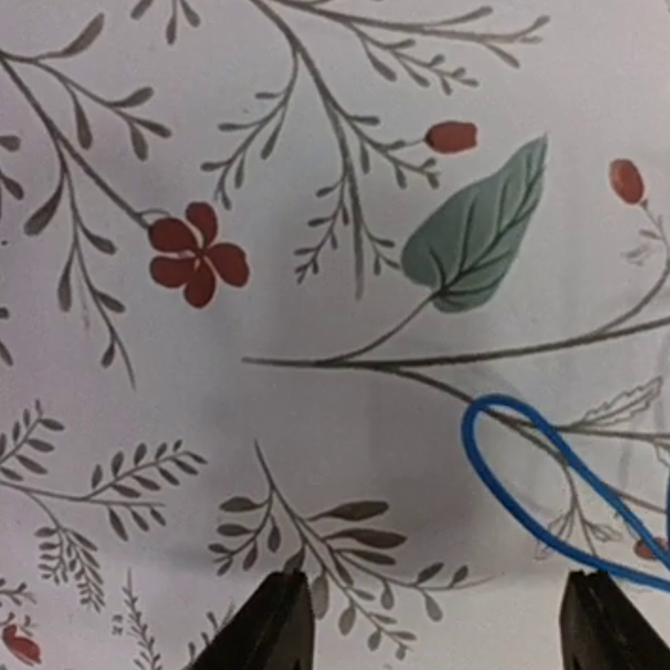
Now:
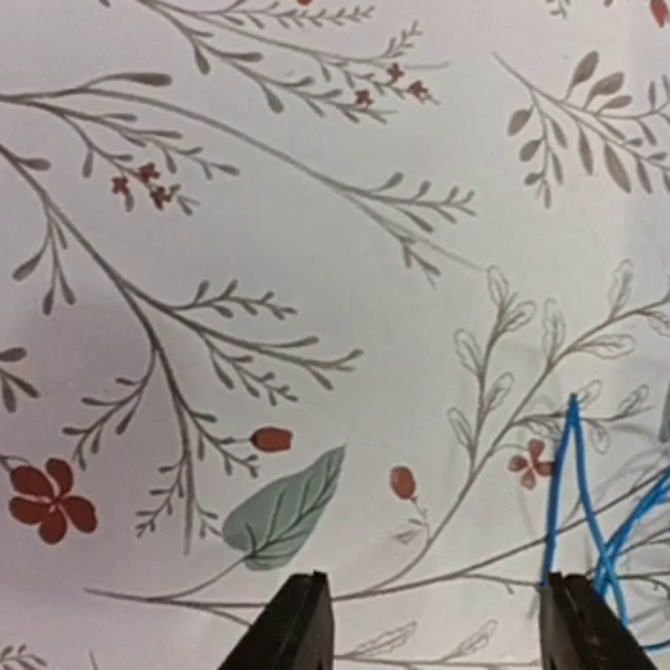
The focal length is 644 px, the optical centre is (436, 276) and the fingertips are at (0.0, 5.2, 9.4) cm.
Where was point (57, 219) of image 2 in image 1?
out of view
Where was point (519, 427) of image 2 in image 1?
out of view
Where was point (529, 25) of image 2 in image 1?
out of view
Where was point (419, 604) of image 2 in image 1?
[664, 352]
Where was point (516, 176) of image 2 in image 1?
out of view
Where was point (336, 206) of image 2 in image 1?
out of view
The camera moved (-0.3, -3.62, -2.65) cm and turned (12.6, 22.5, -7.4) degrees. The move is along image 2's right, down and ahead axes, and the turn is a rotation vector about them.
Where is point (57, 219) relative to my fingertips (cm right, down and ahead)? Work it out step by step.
Same point in image 1: out of view, so can't triangulate
Estimated depth ≈ 11.4 cm
Right of the camera ≈ -7.6 cm
Down from the camera ≈ -1.1 cm
Offset = (right, down, depth) − fingertips = (-7.6, -1.1, 11.4) − (0.0, 5.2, 9.4) = (-7.6, -6.3, 2.0) cm
Is that point where the fingertips would close? no
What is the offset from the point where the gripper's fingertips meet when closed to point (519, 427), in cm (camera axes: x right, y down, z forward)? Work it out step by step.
Same point in image 1: out of view, so can't triangulate
Estimated depth ≈ 14.9 cm
Right of the camera = (x − centre x) × depth ÷ focal length = (519 − 436) × 14.9 ÷ 644 = 1.9 cm
Down from the camera = (y − centre y) × depth ÷ focal length = (427 − 276) × 14.9 ÷ 644 = 3.5 cm
Offset = (right, down, depth) − fingertips = (1.9, 3.5, 14.9) − (0.0, 5.2, 9.4) = (1.9, -1.7, 5.5) cm
Is that point where the fingertips would close? no
